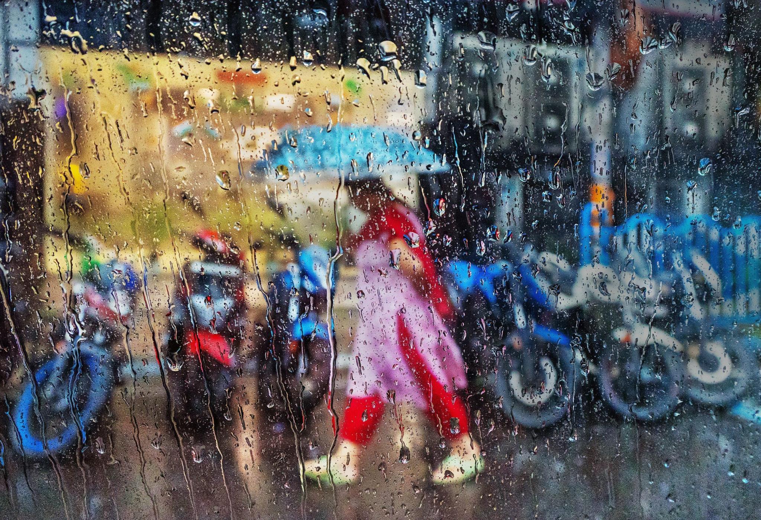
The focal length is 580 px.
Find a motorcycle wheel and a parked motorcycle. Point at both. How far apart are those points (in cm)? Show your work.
Motorcycle wheel: at (61, 400), depth ≈ 280.1 cm
Parked motorcycle: at (205, 329), depth ≈ 287.4 cm
Offset in the image plane ≈ 74.7 cm
Depth offset = 287.4 − 280.1 = 7.3 cm
Distance = √(offset in the image plane² + depth offset²) = √(74.7² + 7.3²) = 75.1 cm
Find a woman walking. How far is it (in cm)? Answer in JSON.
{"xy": [399, 341], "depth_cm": 300.5}
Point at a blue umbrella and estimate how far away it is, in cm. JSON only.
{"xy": [347, 151], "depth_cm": 292.4}
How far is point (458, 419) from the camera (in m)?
3.053
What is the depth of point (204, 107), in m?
2.783
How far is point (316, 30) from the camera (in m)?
2.868
